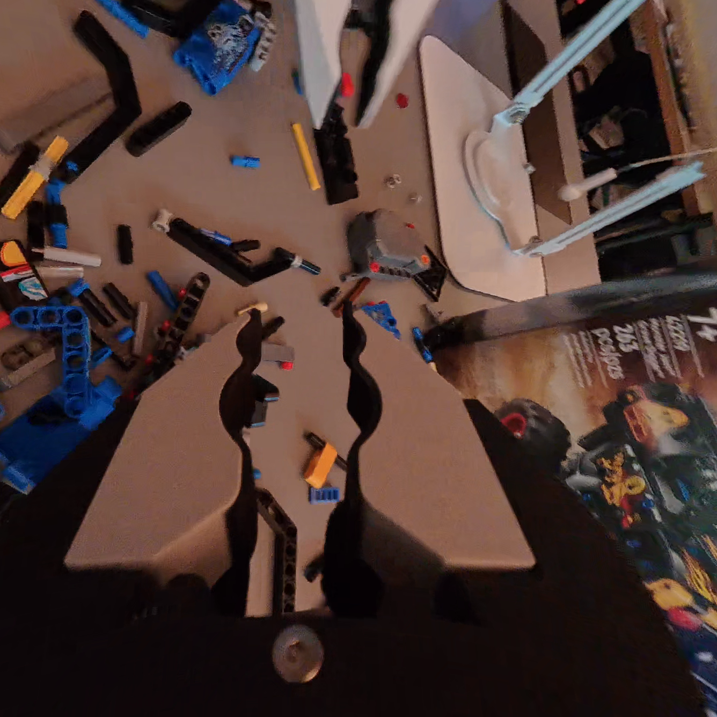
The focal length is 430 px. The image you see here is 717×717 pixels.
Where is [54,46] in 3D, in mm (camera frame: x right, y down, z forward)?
(-127, -130, 163)

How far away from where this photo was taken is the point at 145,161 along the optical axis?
7.27 inches

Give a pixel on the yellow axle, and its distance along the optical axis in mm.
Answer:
[306,156], 253 mm

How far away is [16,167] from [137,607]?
168mm

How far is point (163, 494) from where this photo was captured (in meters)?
0.069

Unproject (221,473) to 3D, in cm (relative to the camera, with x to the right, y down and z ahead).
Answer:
(-2.5, 2.0, 7.4)

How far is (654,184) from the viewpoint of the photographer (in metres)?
0.305

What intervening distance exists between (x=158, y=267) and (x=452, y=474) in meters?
0.159

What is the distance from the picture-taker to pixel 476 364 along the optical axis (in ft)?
0.938

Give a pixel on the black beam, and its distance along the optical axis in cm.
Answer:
(336,162), 26.6 cm

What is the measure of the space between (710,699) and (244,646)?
0.339 metres

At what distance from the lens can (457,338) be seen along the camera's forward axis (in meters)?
0.299

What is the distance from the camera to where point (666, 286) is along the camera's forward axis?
0.770 ft

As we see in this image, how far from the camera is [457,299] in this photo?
1.151 ft

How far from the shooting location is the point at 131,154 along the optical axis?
180 mm
